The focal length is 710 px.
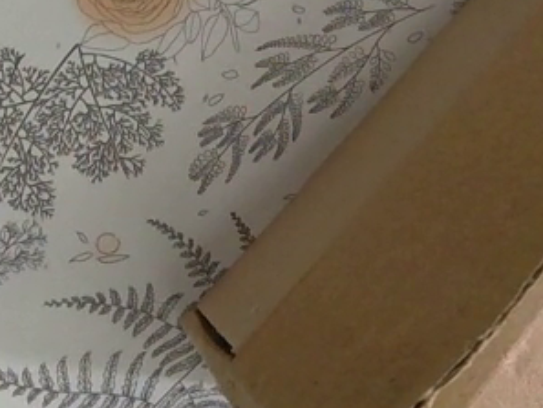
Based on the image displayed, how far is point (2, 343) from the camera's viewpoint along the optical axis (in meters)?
0.233

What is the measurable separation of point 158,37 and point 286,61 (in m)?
0.045

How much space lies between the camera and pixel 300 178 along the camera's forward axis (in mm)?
254

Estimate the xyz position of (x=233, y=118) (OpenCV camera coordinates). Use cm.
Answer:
(-1.3, -3.0, 25.1)

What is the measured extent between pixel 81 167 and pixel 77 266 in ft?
0.109

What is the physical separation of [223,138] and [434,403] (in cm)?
17.5

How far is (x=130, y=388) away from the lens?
239mm

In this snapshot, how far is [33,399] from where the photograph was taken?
0.766 ft

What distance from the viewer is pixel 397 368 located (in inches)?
3.56

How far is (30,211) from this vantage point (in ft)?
0.781

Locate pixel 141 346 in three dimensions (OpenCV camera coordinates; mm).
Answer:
(-44, 48, 241)

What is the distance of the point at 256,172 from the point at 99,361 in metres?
0.083

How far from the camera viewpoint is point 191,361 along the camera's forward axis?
0.798 ft

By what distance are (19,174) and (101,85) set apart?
0.041 metres

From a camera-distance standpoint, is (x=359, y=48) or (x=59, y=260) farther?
(x=359, y=48)

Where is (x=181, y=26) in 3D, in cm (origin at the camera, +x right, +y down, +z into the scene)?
(-3.1, -6.1, 25.1)

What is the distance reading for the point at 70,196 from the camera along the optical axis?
24.0 cm

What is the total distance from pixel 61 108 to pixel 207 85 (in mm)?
50

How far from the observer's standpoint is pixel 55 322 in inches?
9.32
